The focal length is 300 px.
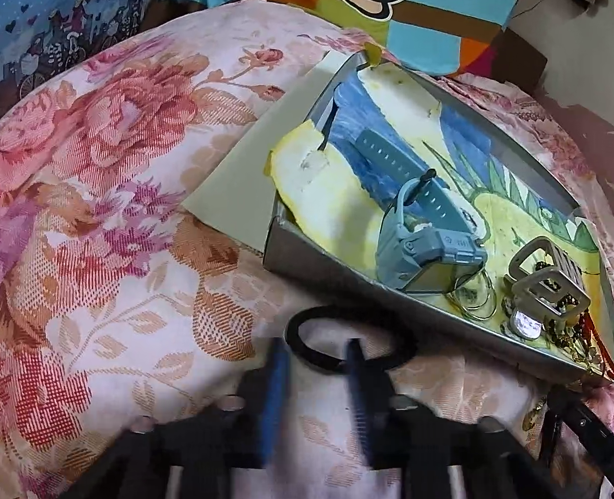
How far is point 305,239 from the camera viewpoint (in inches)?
4.38

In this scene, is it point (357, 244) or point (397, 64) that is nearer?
point (357, 244)

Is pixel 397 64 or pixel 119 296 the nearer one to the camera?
pixel 119 296

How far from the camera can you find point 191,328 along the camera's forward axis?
10.3 cm

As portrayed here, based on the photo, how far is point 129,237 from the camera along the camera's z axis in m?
0.122

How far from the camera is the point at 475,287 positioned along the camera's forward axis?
6.44 inches

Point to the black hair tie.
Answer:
(318, 358)

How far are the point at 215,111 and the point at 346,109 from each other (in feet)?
0.314

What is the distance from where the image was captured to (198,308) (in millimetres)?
108

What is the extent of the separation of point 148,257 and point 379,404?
10.8 centimetres

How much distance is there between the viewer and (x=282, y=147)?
0.116m

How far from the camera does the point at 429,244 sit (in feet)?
0.376

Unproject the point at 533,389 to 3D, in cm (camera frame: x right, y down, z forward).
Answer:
(16.1, 9.6, 14.6)

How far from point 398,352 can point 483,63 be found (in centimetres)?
139.2

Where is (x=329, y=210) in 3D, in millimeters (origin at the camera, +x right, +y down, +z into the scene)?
(10, -19, 139)

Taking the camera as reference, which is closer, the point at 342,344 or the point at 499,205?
the point at 342,344

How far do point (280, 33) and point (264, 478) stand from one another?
1.239 ft

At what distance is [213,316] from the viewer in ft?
0.358
